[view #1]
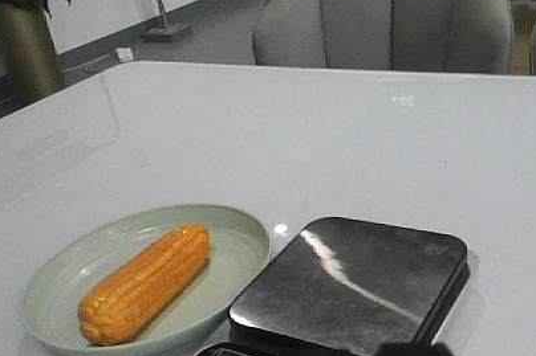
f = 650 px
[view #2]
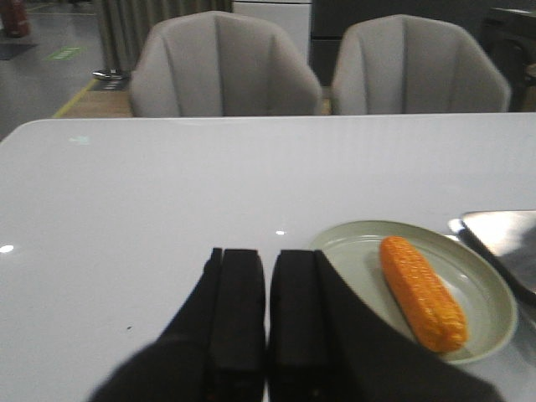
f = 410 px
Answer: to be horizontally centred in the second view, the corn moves left.
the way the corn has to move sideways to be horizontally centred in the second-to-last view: right.
